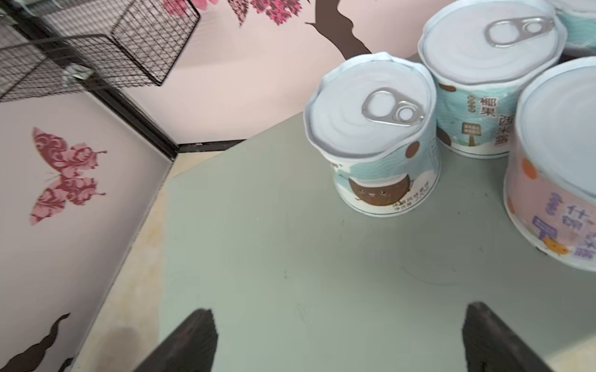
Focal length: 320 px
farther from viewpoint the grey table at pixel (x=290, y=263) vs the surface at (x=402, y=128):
grey table at pixel (x=290, y=263)
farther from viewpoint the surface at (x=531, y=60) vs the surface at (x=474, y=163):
surface at (x=474, y=163)
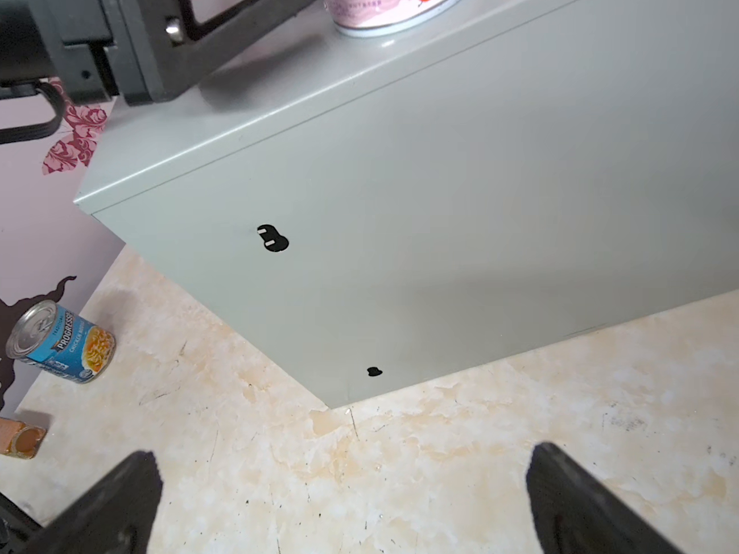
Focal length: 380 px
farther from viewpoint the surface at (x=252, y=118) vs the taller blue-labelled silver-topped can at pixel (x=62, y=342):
taller blue-labelled silver-topped can at pixel (x=62, y=342)
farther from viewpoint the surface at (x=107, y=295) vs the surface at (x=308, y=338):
surface at (x=107, y=295)
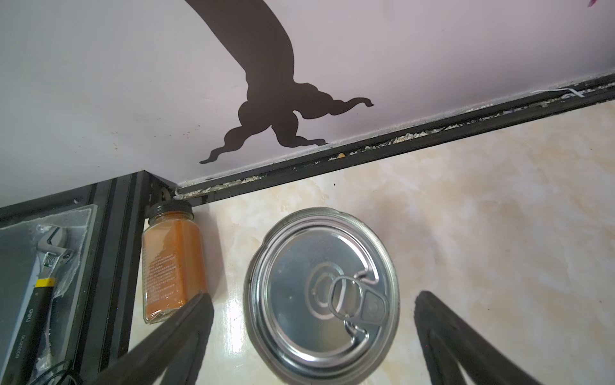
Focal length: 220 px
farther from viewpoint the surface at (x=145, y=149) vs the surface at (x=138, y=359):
surface at (x=145, y=149)
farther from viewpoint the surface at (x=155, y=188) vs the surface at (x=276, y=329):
surface at (x=155, y=188)
